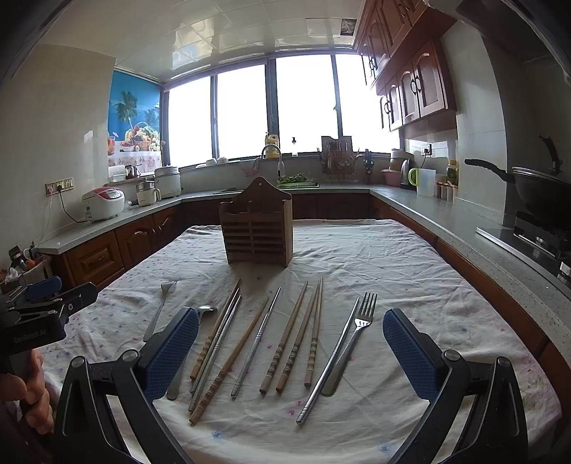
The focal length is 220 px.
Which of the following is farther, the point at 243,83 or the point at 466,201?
the point at 243,83

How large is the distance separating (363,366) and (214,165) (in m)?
2.222

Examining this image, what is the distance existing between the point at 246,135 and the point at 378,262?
2.129 meters

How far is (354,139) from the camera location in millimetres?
1952

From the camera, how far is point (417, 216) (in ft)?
2.108

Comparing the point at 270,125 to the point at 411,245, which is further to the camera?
the point at 270,125

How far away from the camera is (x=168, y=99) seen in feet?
6.427

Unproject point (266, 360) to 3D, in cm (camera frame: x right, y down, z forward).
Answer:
(-2.8, 13.3, 22.5)

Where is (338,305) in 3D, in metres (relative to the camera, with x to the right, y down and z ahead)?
(0.074, 0.093, 0.319)

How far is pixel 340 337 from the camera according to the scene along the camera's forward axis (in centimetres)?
25.2

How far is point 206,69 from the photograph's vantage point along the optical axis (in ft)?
5.861

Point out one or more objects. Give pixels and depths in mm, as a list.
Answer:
- desk (410,267): 407 mm
- wooden holder (257,231): 450 mm

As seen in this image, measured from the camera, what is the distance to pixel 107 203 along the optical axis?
100.6 cm

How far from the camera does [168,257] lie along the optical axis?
0.539m

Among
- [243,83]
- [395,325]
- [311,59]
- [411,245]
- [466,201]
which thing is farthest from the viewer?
[243,83]

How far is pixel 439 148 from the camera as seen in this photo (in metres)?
1.229

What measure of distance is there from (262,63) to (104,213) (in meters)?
2.087

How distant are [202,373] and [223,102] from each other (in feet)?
8.360
